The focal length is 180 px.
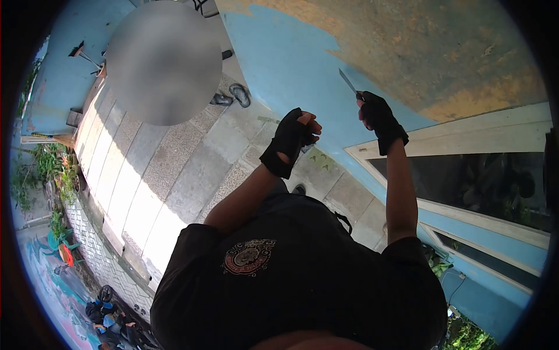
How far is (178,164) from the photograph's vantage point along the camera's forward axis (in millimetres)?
1497

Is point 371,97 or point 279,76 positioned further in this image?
point 279,76

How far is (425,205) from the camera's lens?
76.7cm

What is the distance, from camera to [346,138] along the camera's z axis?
0.936m

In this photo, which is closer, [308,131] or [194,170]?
[308,131]

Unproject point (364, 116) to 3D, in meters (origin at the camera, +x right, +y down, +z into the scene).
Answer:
(0.200, -0.142, 0.400)

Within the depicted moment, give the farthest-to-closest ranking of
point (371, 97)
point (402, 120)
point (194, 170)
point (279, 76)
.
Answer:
point (194, 170), point (279, 76), point (402, 120), point (371, 97)

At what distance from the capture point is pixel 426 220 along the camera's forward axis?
100.0 centimetres

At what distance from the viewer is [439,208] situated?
0.691 m

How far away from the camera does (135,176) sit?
1438 millimetres

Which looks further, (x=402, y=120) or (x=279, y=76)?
(x=279, y=76)

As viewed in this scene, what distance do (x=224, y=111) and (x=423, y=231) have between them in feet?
7.047

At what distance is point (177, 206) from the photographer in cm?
149.5

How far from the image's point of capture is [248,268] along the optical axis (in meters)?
0.216

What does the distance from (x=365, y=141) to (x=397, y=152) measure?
48.3 cm

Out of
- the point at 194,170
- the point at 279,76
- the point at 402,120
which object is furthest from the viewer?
the point at 194,170

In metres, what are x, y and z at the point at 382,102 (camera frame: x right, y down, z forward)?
(0.237, -0.173, 0.364)

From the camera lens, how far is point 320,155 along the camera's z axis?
1.531 metres

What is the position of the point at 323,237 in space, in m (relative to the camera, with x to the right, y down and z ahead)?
(0.165, 0.266, 0.707)

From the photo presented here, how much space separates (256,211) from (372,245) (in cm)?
145.6

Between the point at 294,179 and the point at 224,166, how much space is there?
61.7 cm

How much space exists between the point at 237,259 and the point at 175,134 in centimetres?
166.1

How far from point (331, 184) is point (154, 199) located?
1.745 meters
